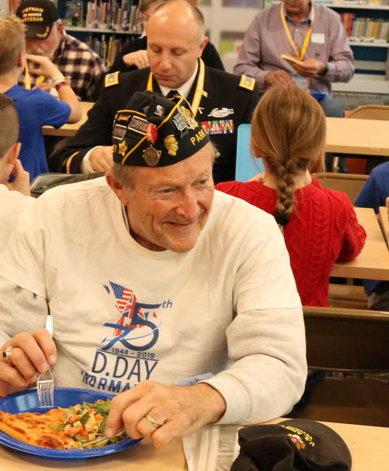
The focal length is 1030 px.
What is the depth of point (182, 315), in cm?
179.4
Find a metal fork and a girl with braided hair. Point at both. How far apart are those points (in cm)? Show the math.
Metal fork: at (46, 375), depth ≈ 173.0 cm
Girl with braided hair: at (300, 192), depth ≈ 233.3 cm
Gap in the image plane ≈ 58.9 cm
Depth gap = 233.3 - 173.0 = 60.3 cm
Distance = √(gap in the image plane² + depth gap²) = √(58.9² + 60.3²) = 84.3 cm
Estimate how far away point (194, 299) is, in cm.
179.6
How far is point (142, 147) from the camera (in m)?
1.738
